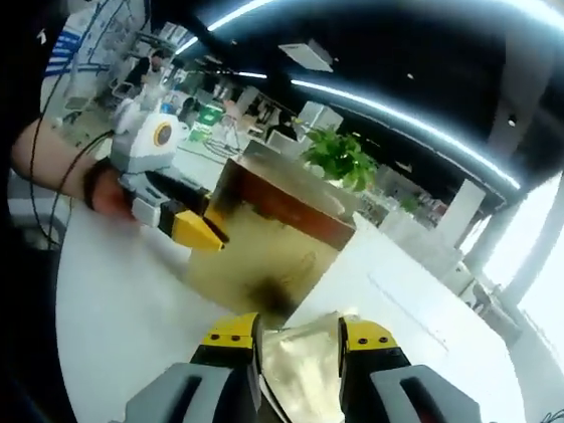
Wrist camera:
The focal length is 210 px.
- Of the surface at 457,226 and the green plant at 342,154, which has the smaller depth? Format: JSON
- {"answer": "green plant at 342,154"}
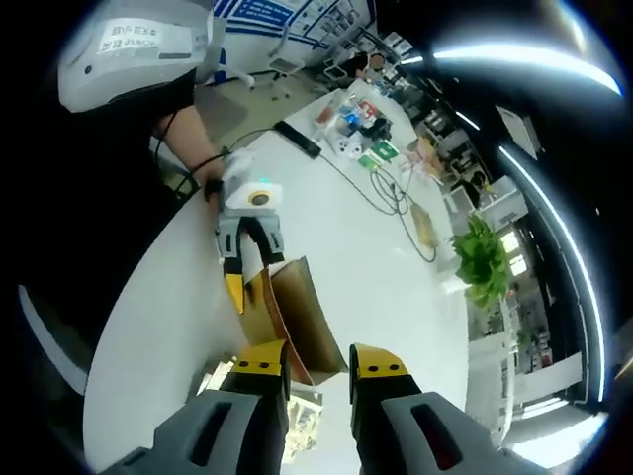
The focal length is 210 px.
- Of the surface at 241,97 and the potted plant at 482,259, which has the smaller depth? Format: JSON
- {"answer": "potted plant at 482,259"}
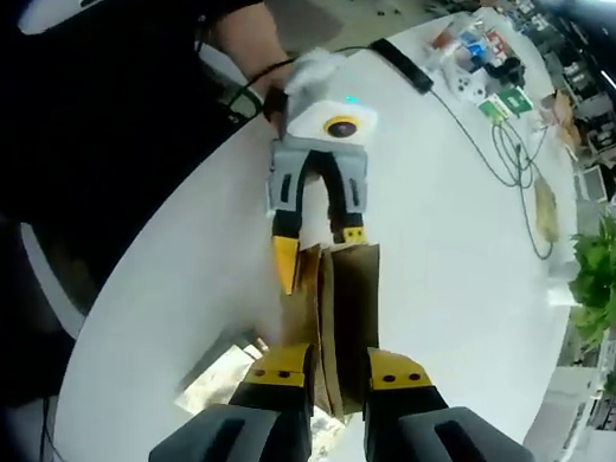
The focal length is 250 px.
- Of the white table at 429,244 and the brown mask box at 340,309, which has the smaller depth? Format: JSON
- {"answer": "brown mask box"}
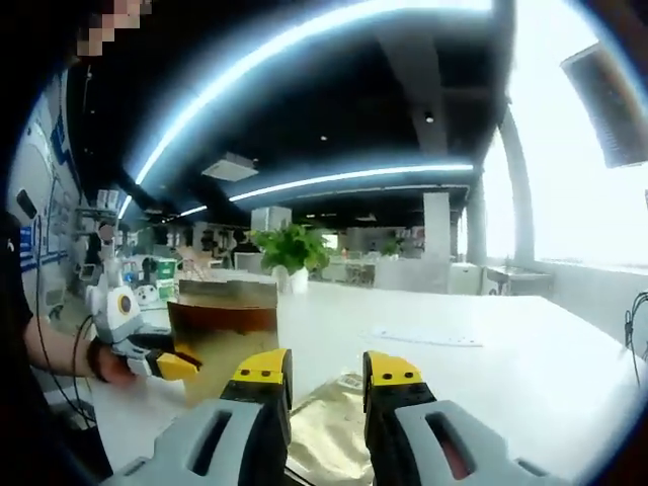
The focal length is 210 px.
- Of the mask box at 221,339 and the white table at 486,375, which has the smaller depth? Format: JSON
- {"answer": "mask box"}
